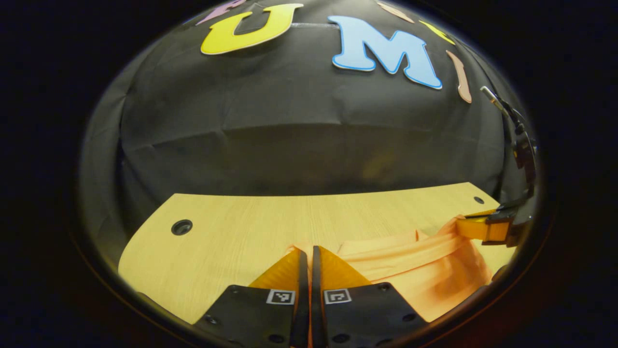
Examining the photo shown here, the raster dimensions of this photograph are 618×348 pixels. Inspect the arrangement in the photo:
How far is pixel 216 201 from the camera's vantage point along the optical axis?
0.327m

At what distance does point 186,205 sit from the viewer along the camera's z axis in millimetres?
299

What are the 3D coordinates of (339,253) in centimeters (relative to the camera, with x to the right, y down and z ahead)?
(4.6, 13.1, 20.5)

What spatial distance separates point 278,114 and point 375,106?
0.813 feet

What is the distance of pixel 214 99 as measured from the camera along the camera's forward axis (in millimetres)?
315

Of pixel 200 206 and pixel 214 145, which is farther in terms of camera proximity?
pixel 214 145

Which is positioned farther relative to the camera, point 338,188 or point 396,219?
point 338,188

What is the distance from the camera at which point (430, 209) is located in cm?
29.3

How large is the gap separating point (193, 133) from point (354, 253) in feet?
1.700

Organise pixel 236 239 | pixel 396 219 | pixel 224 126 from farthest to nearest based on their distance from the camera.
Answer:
pixel 224 126, pixel 396 219, pixel 236 239

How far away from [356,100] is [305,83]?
0.134m

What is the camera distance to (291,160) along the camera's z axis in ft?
1.284

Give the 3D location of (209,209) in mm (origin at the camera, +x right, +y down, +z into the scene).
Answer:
(-233, 83, 298)

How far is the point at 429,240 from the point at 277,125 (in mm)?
427

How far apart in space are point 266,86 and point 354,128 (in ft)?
0.828

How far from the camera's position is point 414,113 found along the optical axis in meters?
0.332

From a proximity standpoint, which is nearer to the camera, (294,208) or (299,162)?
(294,208)

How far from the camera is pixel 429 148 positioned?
377 millimetres

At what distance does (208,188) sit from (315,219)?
366mm

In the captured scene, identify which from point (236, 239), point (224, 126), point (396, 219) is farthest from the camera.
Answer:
point (224, 126)

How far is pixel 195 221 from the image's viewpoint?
0.830 feet

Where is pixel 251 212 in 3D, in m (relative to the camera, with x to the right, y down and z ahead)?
(-0.122, 0.084, 0.300)

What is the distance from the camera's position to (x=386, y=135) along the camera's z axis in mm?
364
